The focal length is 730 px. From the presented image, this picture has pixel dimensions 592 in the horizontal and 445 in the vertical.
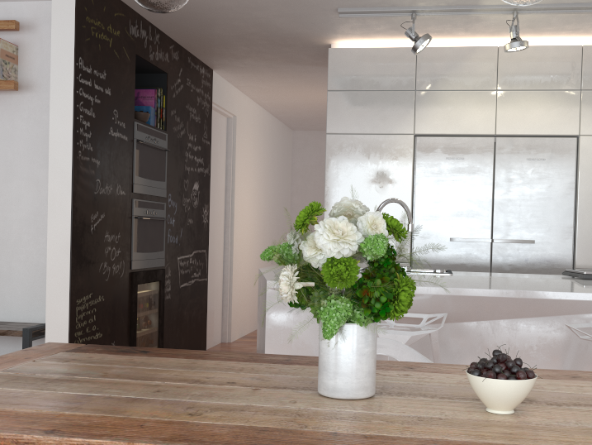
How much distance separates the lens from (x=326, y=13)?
474 centimetres

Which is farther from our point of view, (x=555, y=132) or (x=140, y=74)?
(x=140, y=74)

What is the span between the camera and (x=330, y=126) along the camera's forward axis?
532 centimetres

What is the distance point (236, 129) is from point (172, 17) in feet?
7.85

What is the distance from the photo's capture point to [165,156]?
5389mm

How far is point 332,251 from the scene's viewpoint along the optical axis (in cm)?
154

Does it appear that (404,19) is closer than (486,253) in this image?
Yes

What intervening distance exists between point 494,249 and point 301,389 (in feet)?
12.1

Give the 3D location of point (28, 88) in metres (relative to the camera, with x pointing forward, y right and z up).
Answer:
(4.71, -1.68, 0.84)

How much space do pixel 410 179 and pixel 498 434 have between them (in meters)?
3.97

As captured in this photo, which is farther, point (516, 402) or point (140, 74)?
point (140, 74)

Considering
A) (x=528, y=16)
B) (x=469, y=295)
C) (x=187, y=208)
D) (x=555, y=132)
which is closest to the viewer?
(x=469, y=295)

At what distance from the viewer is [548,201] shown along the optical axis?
5.04 metres

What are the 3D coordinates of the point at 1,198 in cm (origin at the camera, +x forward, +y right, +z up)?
(473, -187, 15)

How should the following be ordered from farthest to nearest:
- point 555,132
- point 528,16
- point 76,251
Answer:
1. point 555,132
2. point 528,16
3. point 76,251

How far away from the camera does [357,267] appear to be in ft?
5.15

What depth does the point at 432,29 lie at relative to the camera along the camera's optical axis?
4999mm

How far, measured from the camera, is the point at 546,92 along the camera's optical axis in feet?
16.6

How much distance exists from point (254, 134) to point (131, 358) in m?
6.12

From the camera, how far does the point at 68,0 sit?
4.08 meters

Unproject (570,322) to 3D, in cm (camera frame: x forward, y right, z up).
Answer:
(321, 123, -44)

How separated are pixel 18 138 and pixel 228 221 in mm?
2815

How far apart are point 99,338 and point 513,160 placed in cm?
300
